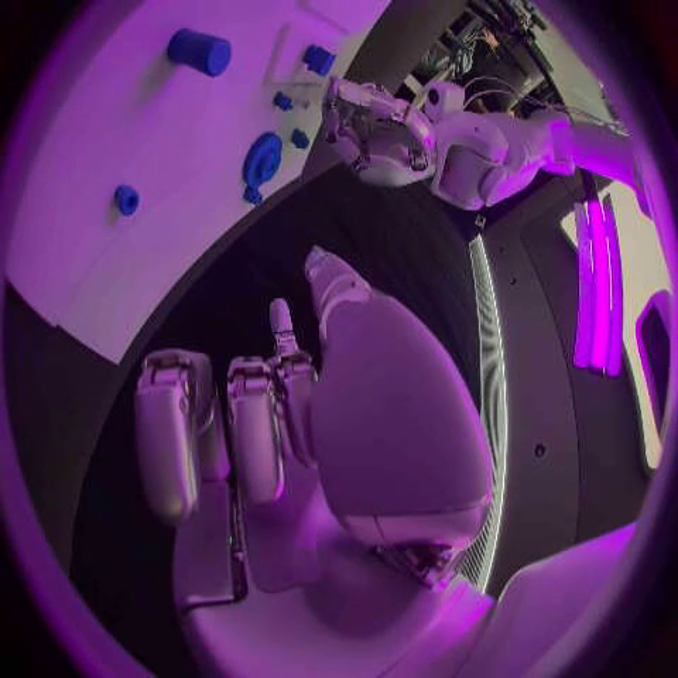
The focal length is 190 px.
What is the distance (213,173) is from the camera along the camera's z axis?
13.6 centimetres

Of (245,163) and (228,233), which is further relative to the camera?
(228,233)

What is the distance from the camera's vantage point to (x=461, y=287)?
4.633 ft

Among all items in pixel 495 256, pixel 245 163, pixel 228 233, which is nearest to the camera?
pixel 245 163

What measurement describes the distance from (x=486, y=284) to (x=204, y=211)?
7.099 feet

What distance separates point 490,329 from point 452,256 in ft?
2.081

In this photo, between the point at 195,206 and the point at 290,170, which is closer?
the point at 195,206

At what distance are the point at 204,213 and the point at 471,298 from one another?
6.346 feet

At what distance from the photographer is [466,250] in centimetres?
180.9

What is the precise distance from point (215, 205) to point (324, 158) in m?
0.327

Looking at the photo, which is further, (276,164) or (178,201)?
(276,164)

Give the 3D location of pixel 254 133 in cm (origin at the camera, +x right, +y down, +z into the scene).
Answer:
(-8.4, -17.4, 14.7)

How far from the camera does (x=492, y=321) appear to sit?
4.359 feet

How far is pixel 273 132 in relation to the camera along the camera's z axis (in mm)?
170

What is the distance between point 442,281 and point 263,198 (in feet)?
4.443

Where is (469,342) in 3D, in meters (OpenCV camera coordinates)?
(1.043, 0.025, 1.251)

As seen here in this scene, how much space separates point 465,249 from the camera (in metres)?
1.802

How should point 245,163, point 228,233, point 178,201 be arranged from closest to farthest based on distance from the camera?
point 178,201
point 245,163
point 228,233

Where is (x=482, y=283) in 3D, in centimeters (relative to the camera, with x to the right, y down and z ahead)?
(149.9, -44.8, 155.5)

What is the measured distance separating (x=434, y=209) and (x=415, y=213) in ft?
1.645

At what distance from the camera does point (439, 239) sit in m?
1.447

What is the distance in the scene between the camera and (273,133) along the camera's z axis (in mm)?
166

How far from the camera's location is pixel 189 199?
0.129 meters
